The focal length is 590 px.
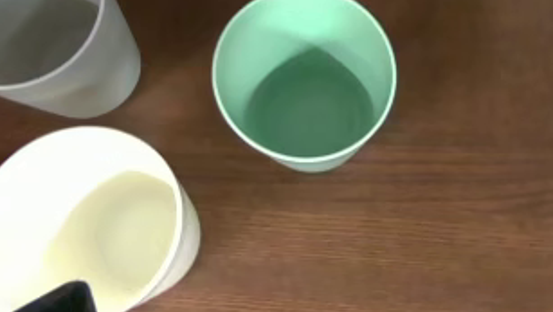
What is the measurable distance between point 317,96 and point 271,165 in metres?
0.046

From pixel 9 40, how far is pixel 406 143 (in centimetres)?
21.4

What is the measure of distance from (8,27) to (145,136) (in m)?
0.086

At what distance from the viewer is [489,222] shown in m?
0.304

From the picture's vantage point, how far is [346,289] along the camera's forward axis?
307 millimetres

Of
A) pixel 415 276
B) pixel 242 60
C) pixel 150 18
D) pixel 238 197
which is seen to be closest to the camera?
pixel 242 60

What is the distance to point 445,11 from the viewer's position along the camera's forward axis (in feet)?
1.092

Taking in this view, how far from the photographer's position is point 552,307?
291mm

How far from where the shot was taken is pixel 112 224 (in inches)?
12.85

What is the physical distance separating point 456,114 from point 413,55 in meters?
0.043

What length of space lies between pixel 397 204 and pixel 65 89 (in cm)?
17.0

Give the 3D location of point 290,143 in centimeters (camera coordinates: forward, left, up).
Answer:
(32.5, -0.9, 0.7)

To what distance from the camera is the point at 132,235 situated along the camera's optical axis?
32.4 centimetres

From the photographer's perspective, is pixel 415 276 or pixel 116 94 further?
pixel 116 94

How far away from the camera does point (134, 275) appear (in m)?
0.320

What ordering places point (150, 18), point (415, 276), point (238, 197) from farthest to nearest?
point (150, 18)
point (238, 197)
point (415, 276)

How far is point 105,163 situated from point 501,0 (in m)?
0.236

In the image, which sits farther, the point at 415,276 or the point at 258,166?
the point at 258,166

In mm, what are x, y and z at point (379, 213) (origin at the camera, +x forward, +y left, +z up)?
(313, -55, -31)

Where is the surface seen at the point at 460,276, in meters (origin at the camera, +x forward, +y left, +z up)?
(0.301, -0.096, -0.064)

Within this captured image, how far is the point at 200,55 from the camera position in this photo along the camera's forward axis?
344 mm

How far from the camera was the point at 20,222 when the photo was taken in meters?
0.276
